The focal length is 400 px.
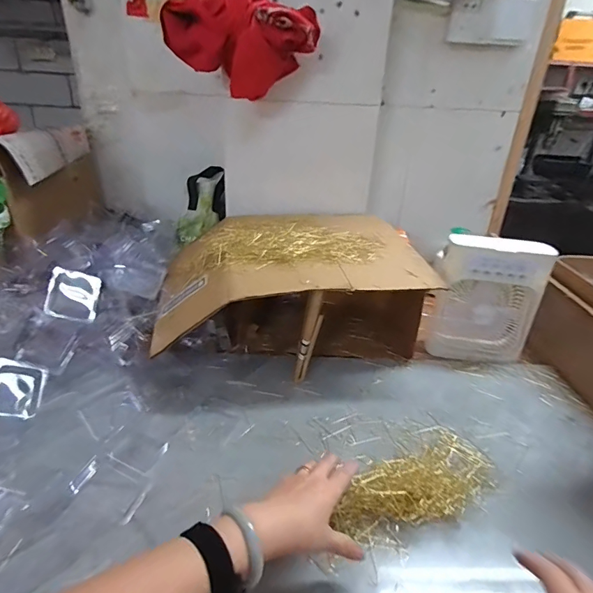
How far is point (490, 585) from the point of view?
1.469ft

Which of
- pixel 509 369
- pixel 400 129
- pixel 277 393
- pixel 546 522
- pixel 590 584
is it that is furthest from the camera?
pixel 400 129

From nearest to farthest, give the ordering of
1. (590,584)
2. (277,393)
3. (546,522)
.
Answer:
1. (590,584)
2. (546,522)
3. (277,393)

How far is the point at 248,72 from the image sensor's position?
0.736m

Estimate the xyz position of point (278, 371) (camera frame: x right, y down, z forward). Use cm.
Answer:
(-3.6, 14.4, 76.5)

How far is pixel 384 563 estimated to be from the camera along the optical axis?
1.508 ft

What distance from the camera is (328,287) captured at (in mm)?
645

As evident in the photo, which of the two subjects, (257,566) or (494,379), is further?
(494,379)

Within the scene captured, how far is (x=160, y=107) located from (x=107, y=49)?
15.8 centimetres

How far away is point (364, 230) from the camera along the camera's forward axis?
86.9 centimetres

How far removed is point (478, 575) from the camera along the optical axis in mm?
456

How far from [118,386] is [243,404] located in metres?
0.206

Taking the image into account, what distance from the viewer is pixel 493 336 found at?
88.5 cm

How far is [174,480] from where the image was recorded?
21.45 inches

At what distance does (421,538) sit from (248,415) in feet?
1.004

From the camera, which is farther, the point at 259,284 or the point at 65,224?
the point at 65,224

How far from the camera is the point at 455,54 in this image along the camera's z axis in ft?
3.050

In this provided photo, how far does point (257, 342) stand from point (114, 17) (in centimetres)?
79.9

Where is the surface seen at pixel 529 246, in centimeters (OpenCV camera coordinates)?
(44.5, -9.5, 75.8)

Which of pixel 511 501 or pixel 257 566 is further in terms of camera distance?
pixel 511 501

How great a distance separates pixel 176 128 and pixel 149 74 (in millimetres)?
126

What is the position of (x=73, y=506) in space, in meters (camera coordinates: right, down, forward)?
(-0.285, 0.268, 0.508)

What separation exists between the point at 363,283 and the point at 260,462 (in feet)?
1.064
